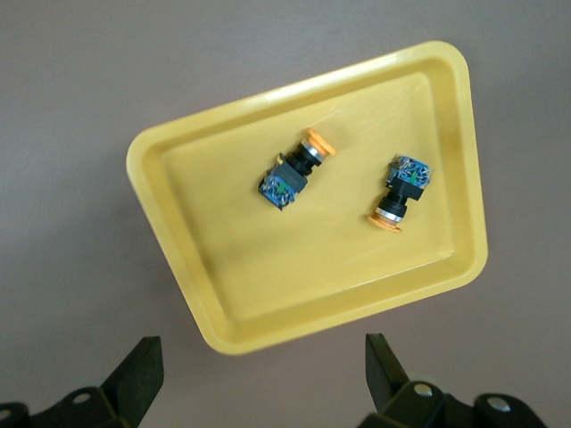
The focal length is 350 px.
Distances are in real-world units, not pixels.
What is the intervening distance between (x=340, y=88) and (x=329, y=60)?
0.100 feet

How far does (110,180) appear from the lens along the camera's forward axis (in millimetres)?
349

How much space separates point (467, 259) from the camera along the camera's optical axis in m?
0.389

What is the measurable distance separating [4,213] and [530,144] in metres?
0.560

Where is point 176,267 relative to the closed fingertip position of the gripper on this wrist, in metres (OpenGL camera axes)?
(-0.106, 0.005, -0.198)

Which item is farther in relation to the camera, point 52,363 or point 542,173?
point 52,363

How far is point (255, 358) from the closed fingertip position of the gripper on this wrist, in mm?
294

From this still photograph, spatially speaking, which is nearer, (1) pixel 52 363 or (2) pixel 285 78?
(2) pixel 285 78

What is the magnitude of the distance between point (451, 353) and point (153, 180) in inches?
16.76

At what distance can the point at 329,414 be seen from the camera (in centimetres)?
46.8

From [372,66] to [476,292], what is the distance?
0.990ft

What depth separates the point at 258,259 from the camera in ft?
1.284

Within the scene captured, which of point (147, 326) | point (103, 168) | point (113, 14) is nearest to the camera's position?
point (113, 14)

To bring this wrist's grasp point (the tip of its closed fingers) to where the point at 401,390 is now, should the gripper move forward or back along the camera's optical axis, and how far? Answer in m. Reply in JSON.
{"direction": "back", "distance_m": 0.058}

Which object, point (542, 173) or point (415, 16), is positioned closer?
point (415, 16)

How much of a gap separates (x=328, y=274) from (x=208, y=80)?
0.245m

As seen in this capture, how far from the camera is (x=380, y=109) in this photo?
351mm

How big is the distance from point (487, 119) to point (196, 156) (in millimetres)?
306

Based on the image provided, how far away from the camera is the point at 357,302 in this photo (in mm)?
396

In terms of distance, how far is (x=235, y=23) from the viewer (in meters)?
0.315

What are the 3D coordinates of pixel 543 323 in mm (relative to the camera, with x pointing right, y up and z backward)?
(337, -142, -450)

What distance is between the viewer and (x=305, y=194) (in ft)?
1.224

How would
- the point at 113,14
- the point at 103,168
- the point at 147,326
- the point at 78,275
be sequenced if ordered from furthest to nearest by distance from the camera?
the point at 147,326 → the point at 78,275 → the point at 103,168 → the point at 113,14

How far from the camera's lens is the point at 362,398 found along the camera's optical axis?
46.4 cm

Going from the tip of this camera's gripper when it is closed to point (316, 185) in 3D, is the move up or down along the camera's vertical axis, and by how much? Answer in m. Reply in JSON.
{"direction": "up", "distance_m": 0.092}

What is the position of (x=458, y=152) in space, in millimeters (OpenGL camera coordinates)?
(174, 64, -350)

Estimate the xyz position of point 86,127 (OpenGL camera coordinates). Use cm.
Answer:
(-19.4, 8.5, -33.2)
